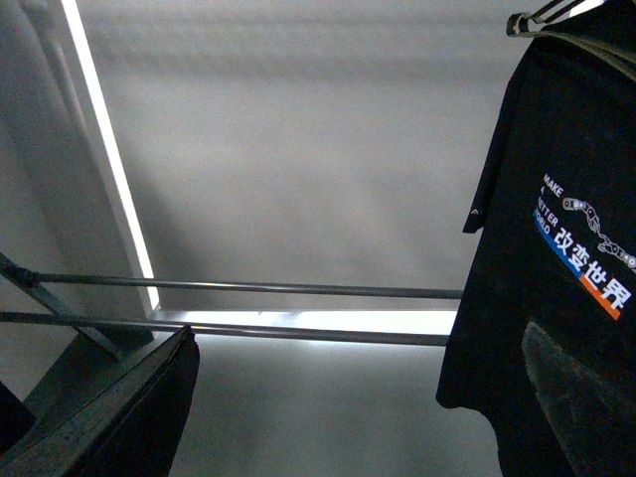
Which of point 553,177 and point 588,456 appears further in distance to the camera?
point 553,177

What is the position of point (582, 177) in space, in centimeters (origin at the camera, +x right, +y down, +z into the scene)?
(34.9, -8.7, 51.8)

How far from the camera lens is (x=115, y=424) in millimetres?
67

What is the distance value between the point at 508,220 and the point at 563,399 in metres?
0.642

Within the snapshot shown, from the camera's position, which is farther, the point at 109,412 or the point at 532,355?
the point at 532,355

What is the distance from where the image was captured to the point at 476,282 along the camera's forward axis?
74.3 cm

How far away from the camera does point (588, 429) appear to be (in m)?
0.079

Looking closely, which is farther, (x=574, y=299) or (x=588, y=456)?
(x=574, y=299)

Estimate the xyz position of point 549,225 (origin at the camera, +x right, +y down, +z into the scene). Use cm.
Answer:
(34.2, -2.7, 58.2)

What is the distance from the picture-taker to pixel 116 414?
0.068 metres

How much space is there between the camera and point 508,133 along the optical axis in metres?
0.641

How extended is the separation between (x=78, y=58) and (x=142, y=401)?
1.548 m

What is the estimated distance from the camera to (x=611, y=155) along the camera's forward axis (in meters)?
0.467

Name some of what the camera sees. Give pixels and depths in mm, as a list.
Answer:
- printed shirt (556, 248): 569 mm

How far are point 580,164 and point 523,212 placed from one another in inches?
5.22

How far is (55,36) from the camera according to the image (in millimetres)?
1246

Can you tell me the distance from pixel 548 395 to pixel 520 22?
66.5 centimetres

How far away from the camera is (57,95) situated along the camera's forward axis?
4.382 ft
